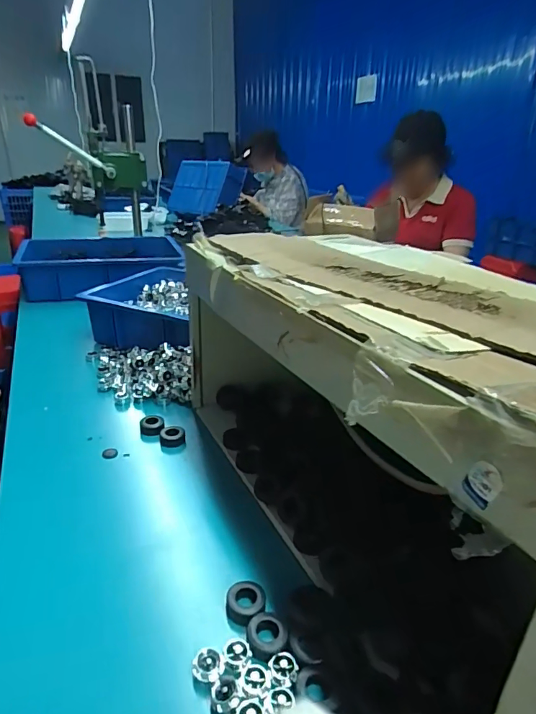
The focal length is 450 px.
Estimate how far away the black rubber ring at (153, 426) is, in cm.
68.3
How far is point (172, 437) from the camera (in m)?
0.655
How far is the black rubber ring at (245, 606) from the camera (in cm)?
42.3
